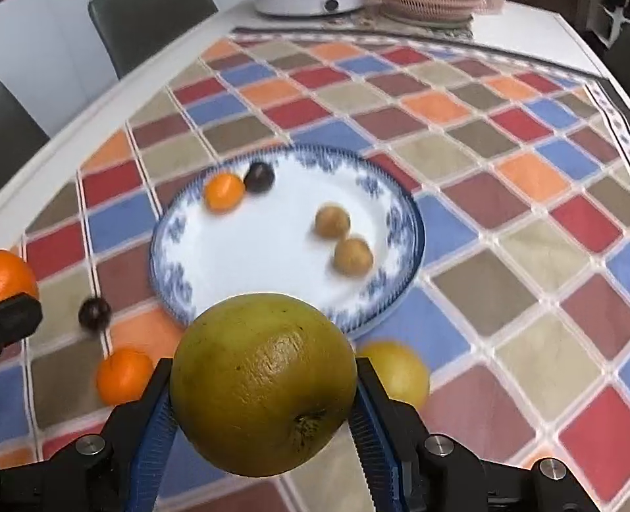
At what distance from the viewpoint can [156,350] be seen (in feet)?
0.865

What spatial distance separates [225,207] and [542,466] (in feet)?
1.017

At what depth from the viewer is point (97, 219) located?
14.17 inches

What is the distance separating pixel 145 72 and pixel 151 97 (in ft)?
0.404

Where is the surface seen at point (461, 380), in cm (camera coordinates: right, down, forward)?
(9.6, 7.8, 24.1)

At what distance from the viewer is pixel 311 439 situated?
3.90 inches

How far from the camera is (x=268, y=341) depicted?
0.093 meters

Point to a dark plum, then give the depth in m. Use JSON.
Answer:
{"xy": [95, 314], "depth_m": 0.262}

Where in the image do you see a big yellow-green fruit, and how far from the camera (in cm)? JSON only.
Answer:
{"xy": [262, 385], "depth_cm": 8.9}

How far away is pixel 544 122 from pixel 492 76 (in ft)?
0.436

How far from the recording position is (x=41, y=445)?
0.211m

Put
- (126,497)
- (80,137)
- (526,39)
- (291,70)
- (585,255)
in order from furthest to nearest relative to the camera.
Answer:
(526,39) → (291,70) → (80,137) → (585,255) → (126,497)

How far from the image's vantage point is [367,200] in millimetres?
343

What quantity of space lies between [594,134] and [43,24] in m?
1.267

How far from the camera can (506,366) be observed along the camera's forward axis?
244 millimetres

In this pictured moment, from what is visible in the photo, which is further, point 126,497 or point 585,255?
point 585,255

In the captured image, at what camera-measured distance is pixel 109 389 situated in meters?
0.215

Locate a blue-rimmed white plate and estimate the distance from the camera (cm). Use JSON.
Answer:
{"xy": [192, 293], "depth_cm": 28.3}

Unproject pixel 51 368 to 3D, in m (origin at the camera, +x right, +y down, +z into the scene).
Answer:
(-0.198, 0.086, 0.252)

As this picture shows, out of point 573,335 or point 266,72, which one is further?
point 266,72
